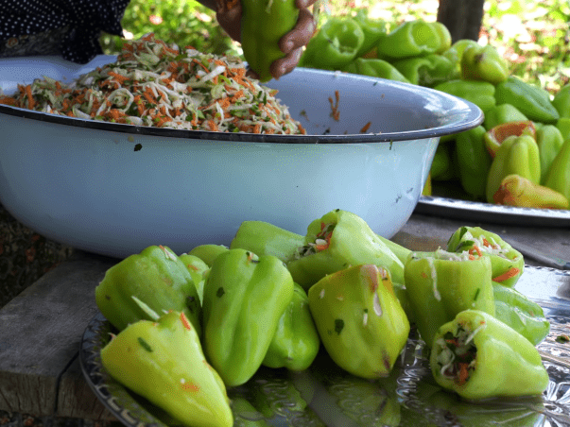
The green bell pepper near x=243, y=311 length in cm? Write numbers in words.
nine centimetres

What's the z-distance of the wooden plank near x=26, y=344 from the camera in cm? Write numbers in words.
eighty-two centimetres

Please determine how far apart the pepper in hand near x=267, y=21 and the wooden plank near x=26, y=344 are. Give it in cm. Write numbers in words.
forty-one centimetres

